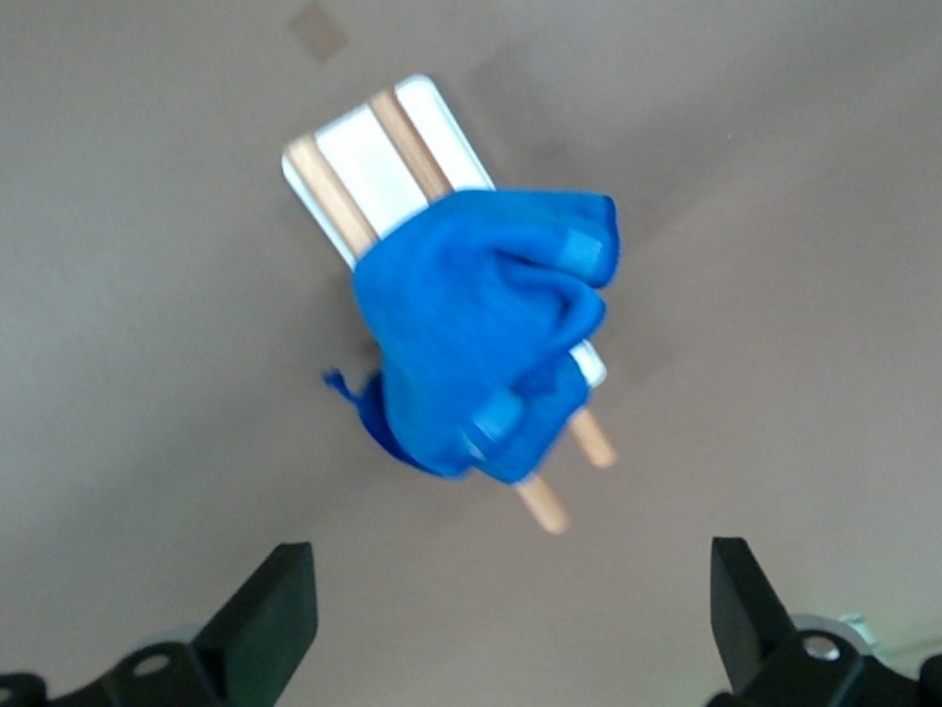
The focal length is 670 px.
Query: Give the straight-line distance between the rack near (367,154) and the tool tip.
[1] 56.3 centimetres
[2] 31.5 centimetres
[3] 100.6 centimetres
Result: [2]
Query: What lateral correction lines the TCP up with the towel near (483,336)?
[1] 2.4 centimetres to the left
[2] 2.4 centimetres to the right
Result: [1]
Query: Range to the towel near (483,336)?
[1] 30.1 centimetres
[2] 14.7 centimetres
[3] 7.2 centimetres
Result: [1]
Query: Figure out if the end effector must move up or down in its own image frame to point at the towel near (483,336).
[1] down
[2] up
Result: [2]
